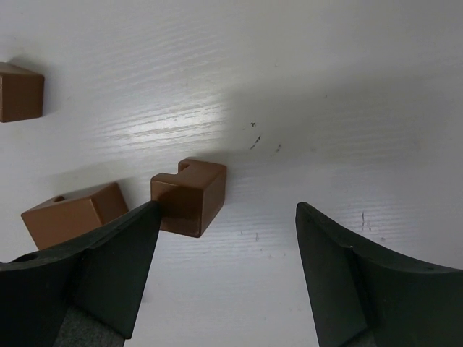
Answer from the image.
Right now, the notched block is 0.020 m from the gripper tips.
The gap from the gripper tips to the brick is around 0.105 m.
